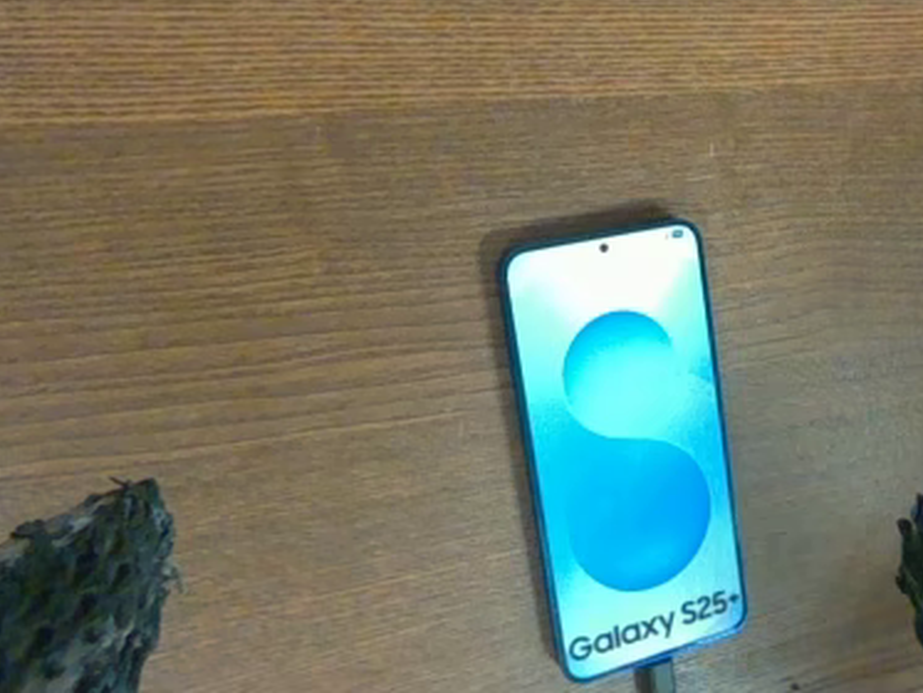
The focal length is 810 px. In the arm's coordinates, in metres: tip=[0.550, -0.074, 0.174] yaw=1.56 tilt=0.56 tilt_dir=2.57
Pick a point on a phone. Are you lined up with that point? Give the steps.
Phone: at (607, 293)
Spot straight below the gripper: (373, 351)
Gap right in the picture ≈ 0.080 m
Gap up in the picture ≈ 0.020 m
Picture right, in the arm's axes = (cos(yaw), sin(yaw)) = (cos(1.56), sin(1.56)) = (0.011, 1.000)
Picture up, in the arm's axes = (-sin(yaw), cos(yaw)) = (-1.000, 0.011)
Move = gap right × picture right + gap up × picture up = 0.080 × (0.011, 1.000) + 0.020 × (-1.000, 0.011) = (-0.019, 0.080) m
New position = tip + move = (0.550, -0.074) + (-0.019, 0.080) = (0.531, 0.006) m
Length of the move = √((-0.019)² + 0.080²) = 0.082 m
Lined up (within 0.02 m)? 0.082 ≥ 0.02, so no
